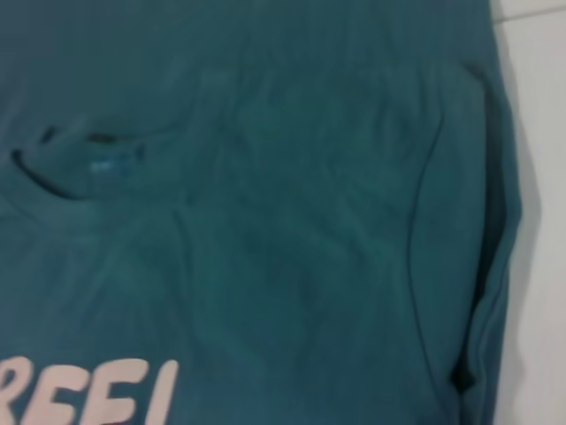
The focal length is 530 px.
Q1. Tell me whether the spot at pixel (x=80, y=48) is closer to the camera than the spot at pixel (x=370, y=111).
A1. no

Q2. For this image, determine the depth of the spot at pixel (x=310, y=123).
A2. about 32.9cm

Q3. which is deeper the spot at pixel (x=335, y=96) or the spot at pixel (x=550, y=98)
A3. the spot at pixel (x=335, y=96)

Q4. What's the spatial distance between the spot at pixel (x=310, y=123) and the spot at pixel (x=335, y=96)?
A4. about 2.3cm

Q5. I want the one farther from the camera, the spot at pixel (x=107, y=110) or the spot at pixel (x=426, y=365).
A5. the spot at pixel (x=107, y=110)

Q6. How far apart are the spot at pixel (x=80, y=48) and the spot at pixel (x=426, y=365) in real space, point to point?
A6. about 39.1cm

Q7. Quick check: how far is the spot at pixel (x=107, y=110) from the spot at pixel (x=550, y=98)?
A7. about 30.6cm

